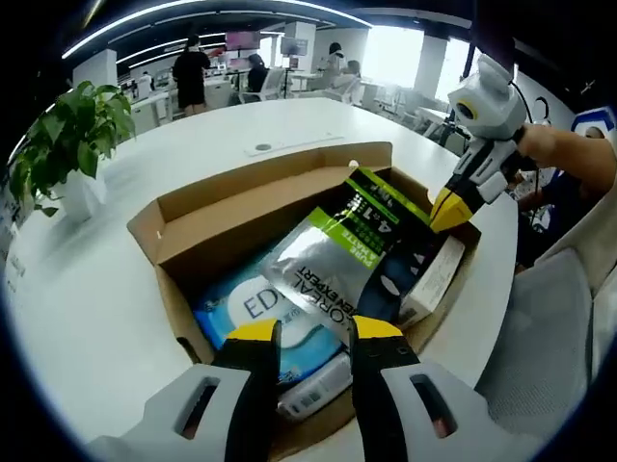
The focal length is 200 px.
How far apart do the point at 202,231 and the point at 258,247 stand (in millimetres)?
54

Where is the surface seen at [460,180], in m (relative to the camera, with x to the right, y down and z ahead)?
(0.153, -0.052, 0.172)

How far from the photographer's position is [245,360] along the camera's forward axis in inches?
2.53

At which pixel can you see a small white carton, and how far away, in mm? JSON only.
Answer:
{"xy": [433, 278], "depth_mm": 166}

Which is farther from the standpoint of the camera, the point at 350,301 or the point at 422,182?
the point at 422,182

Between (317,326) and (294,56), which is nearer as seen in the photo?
(317,326)

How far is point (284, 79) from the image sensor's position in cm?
301.1

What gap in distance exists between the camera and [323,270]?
0.165 meters

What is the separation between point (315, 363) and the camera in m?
0.143

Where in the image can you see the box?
(241, 206)

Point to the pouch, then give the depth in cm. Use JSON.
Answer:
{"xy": [337, 260], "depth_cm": 17.0}

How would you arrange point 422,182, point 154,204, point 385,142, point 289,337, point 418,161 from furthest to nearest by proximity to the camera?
1. point 418,161
2. point 422,182
3. point 385,142
4. point 154,204
5. point 289,337

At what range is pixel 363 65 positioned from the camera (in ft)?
13.688

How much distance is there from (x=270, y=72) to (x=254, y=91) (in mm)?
333

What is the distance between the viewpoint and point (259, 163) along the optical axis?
0.989 ft

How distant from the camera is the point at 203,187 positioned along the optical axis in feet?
0.841

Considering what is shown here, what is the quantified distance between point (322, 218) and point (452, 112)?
3.341 feet

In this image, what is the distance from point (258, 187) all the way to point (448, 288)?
0.934 feet

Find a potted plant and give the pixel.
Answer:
(68, 136)

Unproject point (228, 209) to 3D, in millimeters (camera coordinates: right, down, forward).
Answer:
(-97, -22, 209)

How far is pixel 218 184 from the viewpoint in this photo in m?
0.269

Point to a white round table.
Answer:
[87, 290]
